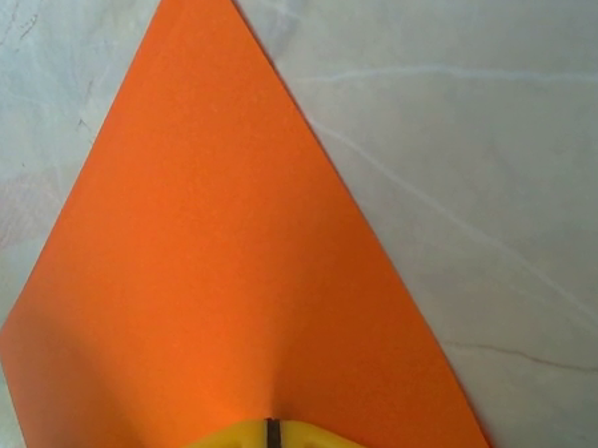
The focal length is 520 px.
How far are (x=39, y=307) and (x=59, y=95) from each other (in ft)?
0.26

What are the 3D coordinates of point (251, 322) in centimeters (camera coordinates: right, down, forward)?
(-0.8, 1.7, 8.8)

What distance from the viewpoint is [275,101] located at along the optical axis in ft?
0.23

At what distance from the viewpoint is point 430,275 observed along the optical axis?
0.206 feet

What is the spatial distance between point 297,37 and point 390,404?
1.96 inches

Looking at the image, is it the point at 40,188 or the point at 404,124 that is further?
the point at 40,188

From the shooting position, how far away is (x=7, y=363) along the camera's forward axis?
0.21 metres

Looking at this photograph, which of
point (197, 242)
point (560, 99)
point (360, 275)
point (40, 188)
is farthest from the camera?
point (40, 188)

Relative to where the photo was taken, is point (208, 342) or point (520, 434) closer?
point (520, 434)

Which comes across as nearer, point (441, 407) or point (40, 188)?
point (441, 407)

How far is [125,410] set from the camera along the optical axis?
0.14m

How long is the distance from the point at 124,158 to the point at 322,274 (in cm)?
5.0

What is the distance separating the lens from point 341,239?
2.75 inches

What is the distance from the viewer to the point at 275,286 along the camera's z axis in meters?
0.08

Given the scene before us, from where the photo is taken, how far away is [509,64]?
0.05 metres

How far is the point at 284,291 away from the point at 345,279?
0.01 meters

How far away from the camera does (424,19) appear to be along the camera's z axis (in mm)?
55

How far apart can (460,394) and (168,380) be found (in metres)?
0.07

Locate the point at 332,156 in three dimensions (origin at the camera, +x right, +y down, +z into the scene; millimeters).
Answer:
(4, -9, 67)

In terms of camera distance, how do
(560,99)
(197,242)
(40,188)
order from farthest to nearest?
(40,188)
(197,242)
(560,99)

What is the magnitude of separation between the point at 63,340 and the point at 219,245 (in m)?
0.09

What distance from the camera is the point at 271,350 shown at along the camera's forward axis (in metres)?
0.09

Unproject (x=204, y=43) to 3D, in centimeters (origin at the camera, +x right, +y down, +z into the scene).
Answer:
(-1.4, -2.6, 7.7)
